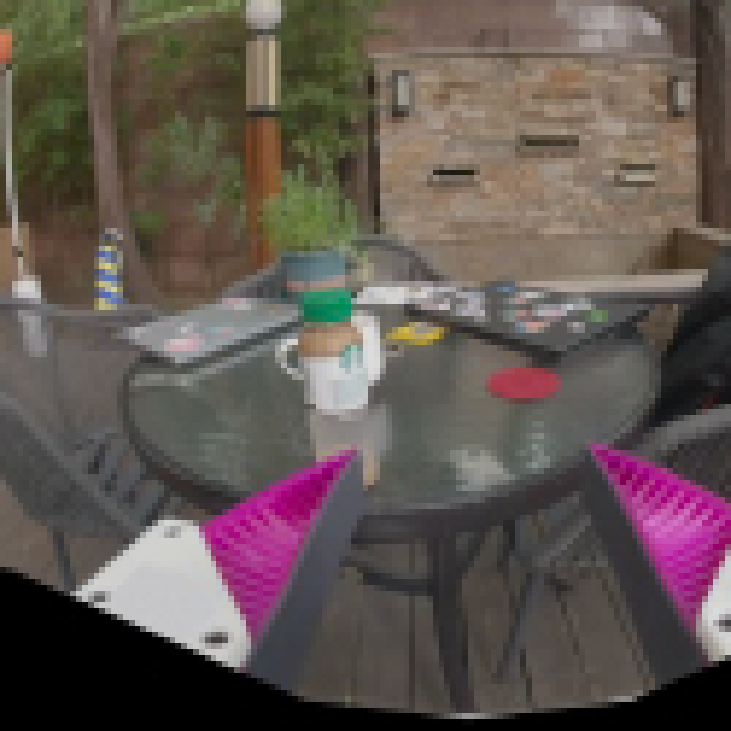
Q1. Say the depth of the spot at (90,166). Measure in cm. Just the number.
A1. 328.6

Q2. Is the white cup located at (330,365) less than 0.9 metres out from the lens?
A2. Yes

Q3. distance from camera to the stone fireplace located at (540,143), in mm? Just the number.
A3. 3323

